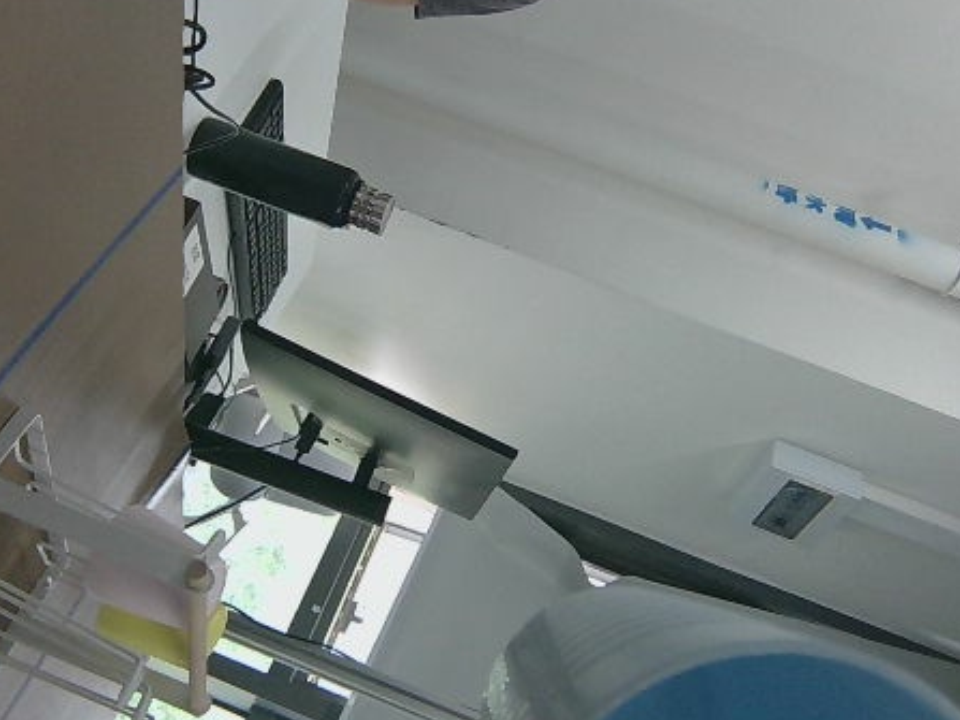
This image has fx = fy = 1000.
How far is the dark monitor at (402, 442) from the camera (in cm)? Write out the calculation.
Real span ≈ 31.2 cm
Endpoints: (251, 369), (494, 487)
Span in pixels = √((494 - 251)² + (487 - 369)²) = 270 px
Depth = focal length · real span / span in pixels = 1000 · 31.2 / 270 = 115.6 cm
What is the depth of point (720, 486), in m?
2.802
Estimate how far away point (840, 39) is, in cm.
252.3
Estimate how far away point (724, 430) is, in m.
2.638
